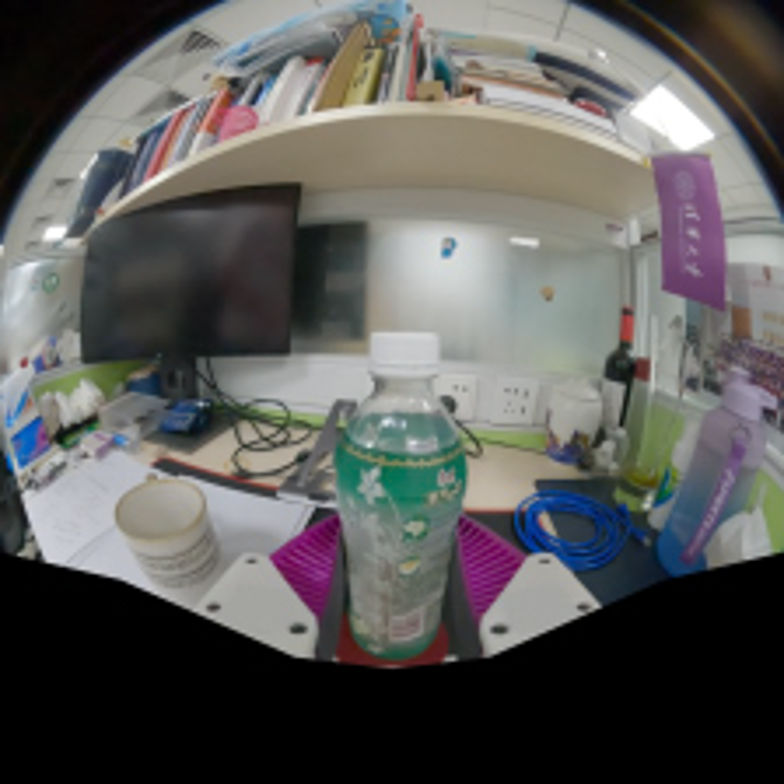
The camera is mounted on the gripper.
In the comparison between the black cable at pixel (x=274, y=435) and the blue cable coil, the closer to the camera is the blue cable coil.
